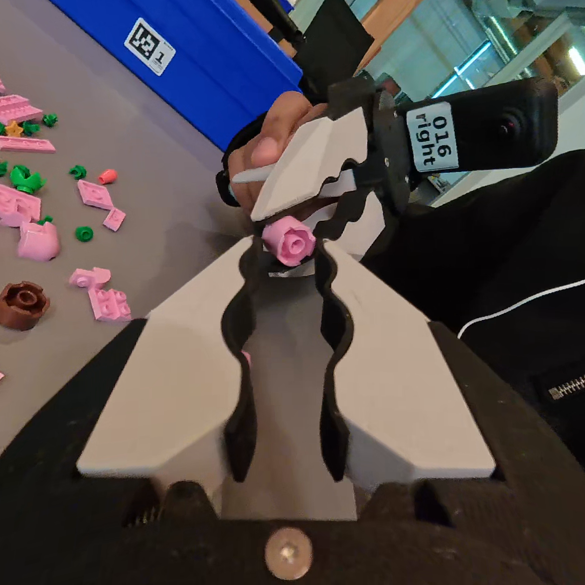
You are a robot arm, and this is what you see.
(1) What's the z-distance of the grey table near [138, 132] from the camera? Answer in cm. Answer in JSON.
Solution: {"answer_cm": 32.0}
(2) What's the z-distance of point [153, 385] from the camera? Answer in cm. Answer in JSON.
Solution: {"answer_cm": 7.8}
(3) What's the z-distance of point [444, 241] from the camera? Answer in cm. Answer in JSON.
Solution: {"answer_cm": 39.8}
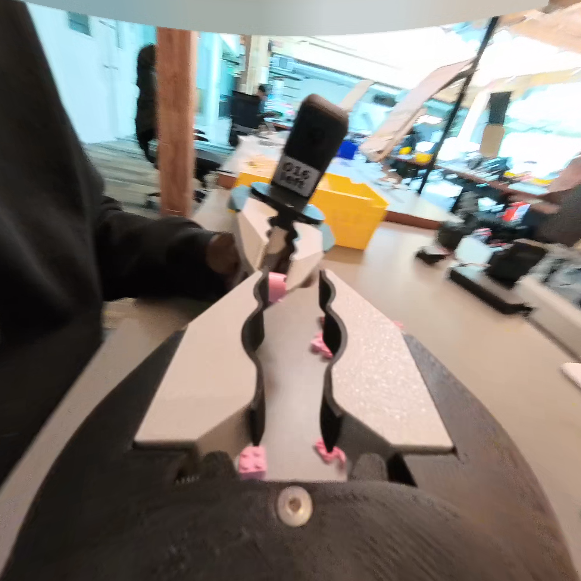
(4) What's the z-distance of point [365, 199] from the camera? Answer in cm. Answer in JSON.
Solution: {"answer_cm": 54.4}
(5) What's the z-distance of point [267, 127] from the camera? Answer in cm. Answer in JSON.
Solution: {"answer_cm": 220.6}
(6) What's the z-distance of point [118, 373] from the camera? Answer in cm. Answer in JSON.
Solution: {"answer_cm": 24.5}
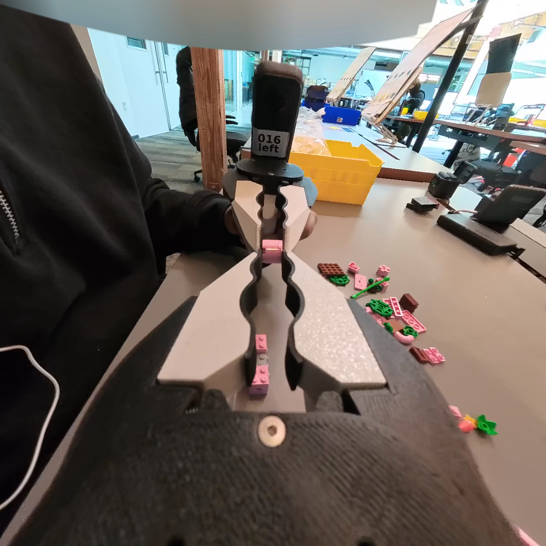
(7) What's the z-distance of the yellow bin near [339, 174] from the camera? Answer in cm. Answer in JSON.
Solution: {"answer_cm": 50.7}
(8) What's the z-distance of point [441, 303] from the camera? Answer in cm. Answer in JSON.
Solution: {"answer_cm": 31.1}
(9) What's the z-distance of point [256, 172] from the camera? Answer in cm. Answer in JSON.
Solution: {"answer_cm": 22.8}
